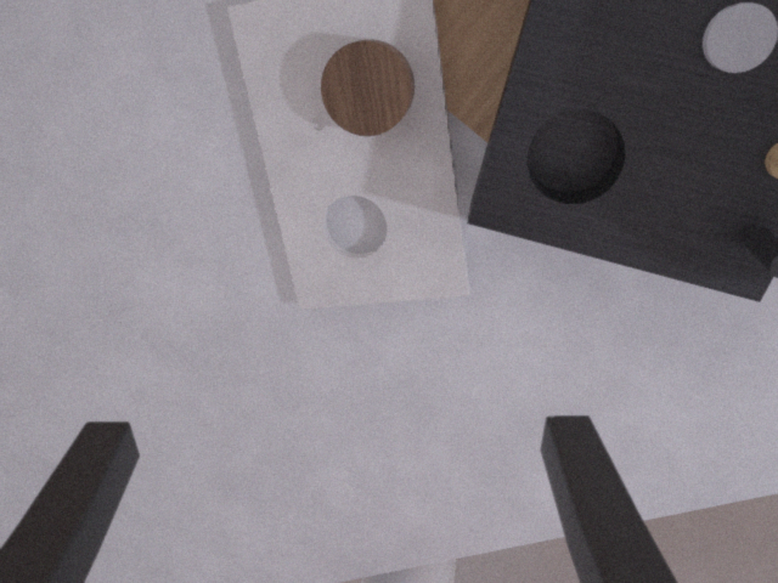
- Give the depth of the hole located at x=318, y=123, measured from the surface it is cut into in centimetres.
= 0.3
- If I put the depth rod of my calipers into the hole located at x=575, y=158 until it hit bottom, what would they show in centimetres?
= 2.7
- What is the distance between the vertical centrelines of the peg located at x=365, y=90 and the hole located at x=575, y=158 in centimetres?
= 12.5
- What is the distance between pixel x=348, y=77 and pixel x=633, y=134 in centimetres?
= 16.3
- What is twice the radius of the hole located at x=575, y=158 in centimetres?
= 5.2
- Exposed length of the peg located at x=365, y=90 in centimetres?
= 1.9
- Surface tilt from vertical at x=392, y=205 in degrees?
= 90
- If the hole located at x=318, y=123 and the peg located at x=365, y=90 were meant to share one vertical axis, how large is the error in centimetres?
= 4.2
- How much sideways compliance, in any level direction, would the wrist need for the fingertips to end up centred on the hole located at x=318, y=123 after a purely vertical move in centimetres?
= 8.7
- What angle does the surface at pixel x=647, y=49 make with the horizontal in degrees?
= 0
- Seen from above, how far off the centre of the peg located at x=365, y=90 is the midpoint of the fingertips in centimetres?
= 6.3
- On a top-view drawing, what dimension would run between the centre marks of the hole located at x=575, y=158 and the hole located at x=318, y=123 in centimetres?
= 15.6
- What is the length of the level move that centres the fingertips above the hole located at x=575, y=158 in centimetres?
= 7.1
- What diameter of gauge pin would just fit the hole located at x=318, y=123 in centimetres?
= 0.9
